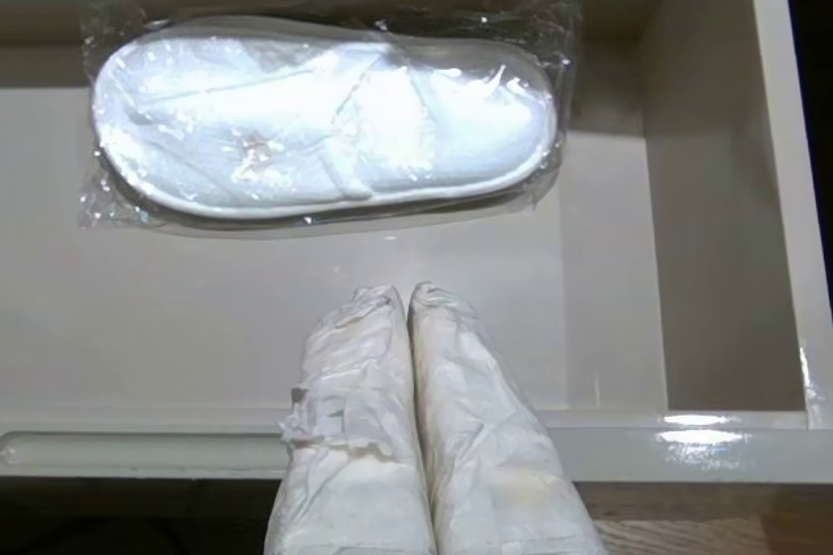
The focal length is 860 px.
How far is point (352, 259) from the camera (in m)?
0.517
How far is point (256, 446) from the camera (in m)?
0.289
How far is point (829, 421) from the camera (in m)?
0.354
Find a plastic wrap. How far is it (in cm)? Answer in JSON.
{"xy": [308, 119], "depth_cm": 50.1}
